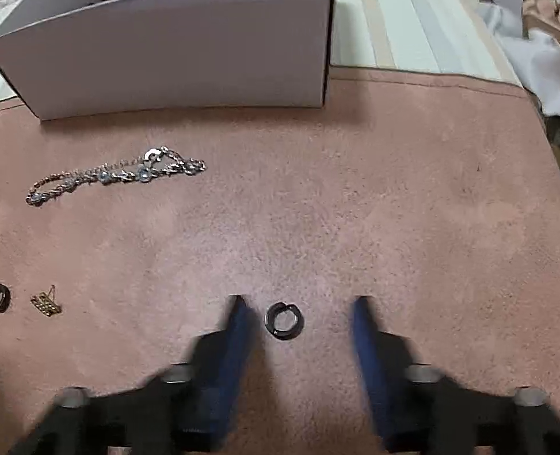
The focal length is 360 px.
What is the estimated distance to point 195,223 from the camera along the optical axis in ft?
0.49

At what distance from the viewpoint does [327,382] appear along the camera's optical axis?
0.392 feet

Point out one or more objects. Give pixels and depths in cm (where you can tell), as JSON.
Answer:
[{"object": "small dark ring", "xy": [281, 318]}, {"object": "white cardboard box", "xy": [187, 55], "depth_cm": 14.3}, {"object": "pink-covered desk", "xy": [418, 199], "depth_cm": 14.8}]

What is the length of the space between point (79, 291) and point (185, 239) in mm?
55

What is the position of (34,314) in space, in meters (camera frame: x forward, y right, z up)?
(0.133, -0.115, -0.041)

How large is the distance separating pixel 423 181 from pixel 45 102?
212 mm

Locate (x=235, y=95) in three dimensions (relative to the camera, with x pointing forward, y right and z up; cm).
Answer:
(16.7, -2.3, 6.5)

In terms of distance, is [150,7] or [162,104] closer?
[150,7]

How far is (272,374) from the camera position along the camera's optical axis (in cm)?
12.2

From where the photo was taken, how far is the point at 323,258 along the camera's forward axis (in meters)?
0.14

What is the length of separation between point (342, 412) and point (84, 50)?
7.49 inches

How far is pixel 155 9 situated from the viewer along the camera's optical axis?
0.388 ft

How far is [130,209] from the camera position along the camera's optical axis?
153 mm

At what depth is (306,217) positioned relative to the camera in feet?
0.48

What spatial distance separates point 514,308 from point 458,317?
28 millimetres

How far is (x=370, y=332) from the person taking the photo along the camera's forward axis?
0.10m

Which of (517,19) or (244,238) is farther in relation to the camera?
(517,19)
